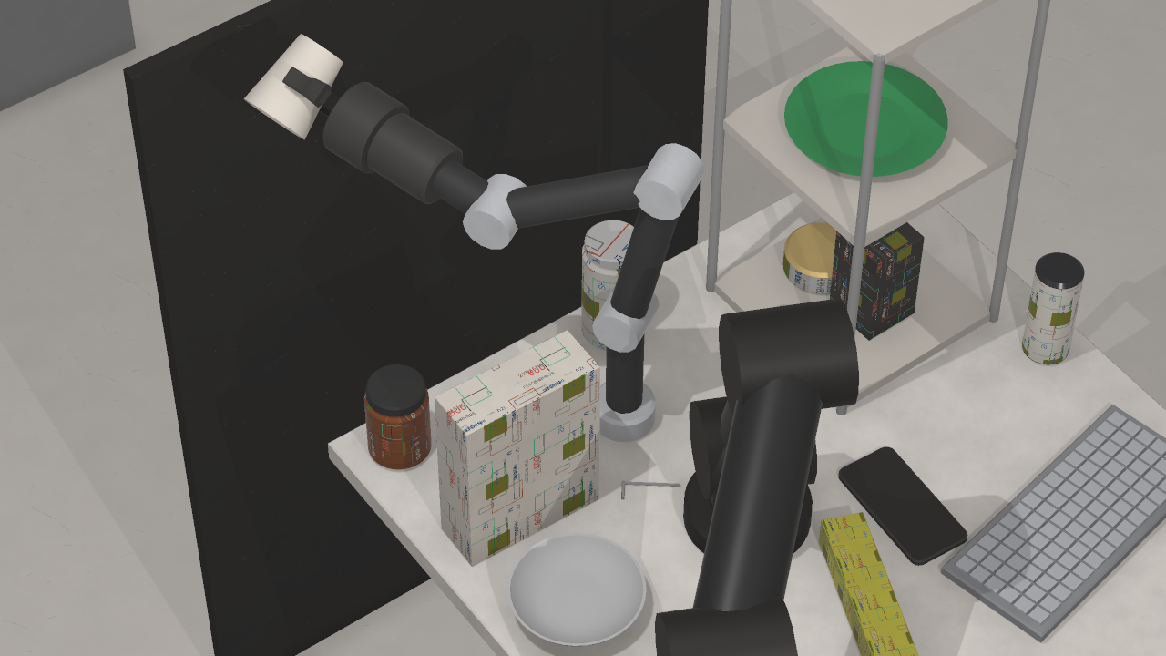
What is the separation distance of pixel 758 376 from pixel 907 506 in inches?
18.40

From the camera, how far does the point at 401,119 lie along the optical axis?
3.028 metres

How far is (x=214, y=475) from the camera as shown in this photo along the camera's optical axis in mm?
3742

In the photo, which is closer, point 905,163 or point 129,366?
point 905,163

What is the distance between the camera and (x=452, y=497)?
3083mm

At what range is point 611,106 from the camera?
12.325ft

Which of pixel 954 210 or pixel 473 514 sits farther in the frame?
pixel 954 210

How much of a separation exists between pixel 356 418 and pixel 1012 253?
1.248 metres

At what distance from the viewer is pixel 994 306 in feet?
10.939

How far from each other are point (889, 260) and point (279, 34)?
71.5 cm

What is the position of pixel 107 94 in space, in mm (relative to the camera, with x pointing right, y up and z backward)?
(-770, 379, -4844)

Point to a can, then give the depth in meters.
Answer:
(1052, 308), 3.238 meters

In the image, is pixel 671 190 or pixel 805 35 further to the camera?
pixel 805 35

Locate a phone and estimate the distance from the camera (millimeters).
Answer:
(903,506), 3172 millimeters

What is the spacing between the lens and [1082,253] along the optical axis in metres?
4.620

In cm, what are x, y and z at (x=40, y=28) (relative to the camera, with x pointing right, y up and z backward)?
(-86.2, 47.5, -474.9)

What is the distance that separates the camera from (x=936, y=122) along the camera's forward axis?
3158 millimetres

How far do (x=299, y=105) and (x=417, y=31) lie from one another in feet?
1.324

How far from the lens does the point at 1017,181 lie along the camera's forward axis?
10.443ft
